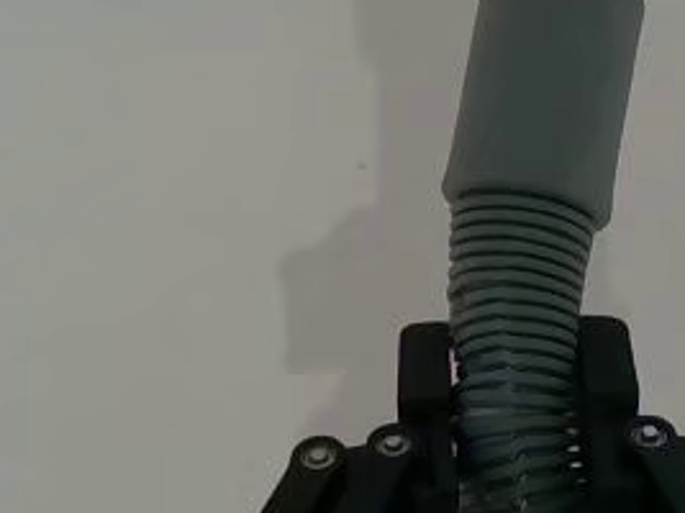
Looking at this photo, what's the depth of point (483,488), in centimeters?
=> ~15.6 centimeters
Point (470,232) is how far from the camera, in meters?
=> ~0.162 meters
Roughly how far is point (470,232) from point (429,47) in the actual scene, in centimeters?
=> ~12.0 centimeters
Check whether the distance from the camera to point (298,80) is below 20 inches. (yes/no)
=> yes
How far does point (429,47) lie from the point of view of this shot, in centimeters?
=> ~27.0 centimeters
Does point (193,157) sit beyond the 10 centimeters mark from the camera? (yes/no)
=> yes
